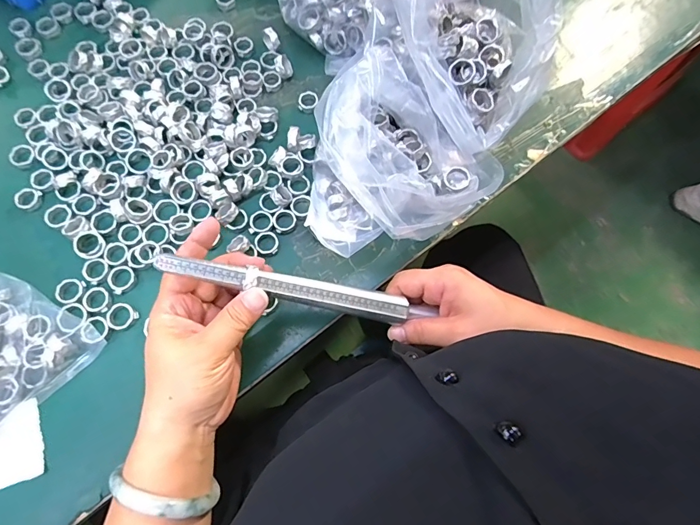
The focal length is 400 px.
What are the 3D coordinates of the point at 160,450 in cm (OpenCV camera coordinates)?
(-11.4, 11.3, 23.1)

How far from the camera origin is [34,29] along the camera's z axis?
1.314 feet

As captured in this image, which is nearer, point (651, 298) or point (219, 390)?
point (219, 390)

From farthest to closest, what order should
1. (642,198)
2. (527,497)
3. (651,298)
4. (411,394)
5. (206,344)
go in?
(642,198) > (651,298) > (206,344) > (411,394) > (527,497)

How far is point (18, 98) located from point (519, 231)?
1.104 metres

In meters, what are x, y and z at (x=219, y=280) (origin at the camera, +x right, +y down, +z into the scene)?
(-0.085, 0.012, 0.251)

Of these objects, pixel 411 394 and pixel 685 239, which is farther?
pixel 685 239

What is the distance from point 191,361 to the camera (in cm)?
23.4

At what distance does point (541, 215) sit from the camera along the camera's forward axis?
1179mm

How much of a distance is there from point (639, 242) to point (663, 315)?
222 millimetres

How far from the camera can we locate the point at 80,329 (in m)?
0.307

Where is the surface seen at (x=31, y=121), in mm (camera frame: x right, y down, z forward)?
(-308, -136, 363)

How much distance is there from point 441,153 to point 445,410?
0.234 meters

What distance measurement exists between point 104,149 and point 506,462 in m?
0.401

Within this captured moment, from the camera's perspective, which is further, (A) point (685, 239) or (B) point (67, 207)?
(A) point (685, 239)

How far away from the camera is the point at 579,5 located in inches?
18.35

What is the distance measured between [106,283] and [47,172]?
0.128 m

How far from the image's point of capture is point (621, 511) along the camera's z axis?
0.479ft

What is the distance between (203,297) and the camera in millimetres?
273

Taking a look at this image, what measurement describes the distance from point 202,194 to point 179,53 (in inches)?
6.71

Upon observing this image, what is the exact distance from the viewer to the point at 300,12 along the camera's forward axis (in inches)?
15.48

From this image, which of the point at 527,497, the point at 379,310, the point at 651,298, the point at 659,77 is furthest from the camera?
the point at 651,298

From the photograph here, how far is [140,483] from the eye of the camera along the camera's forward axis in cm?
22.6
